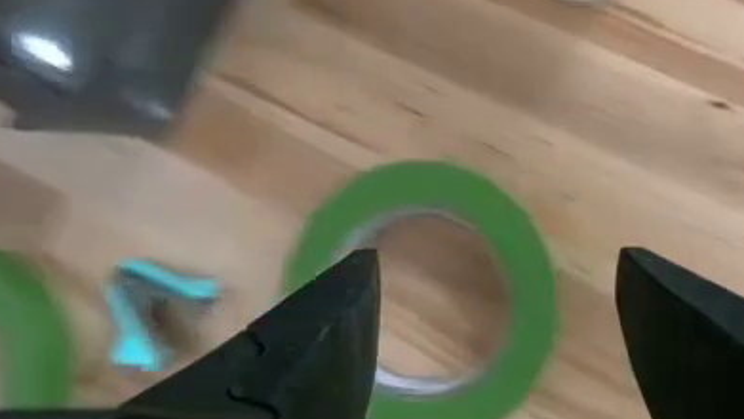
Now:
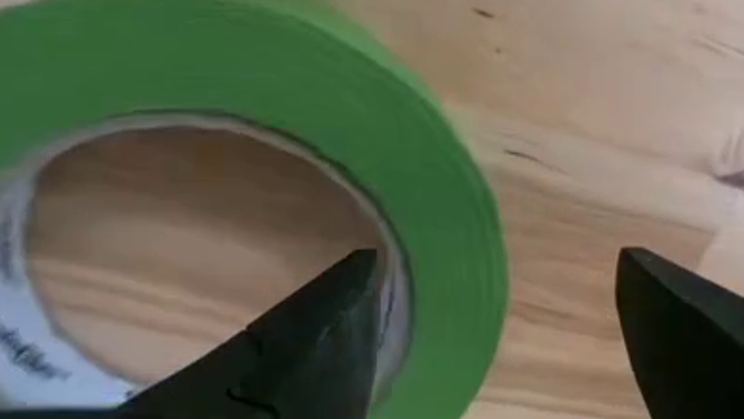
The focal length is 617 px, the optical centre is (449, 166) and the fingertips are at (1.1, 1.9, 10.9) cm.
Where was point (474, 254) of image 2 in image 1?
[541, 308]
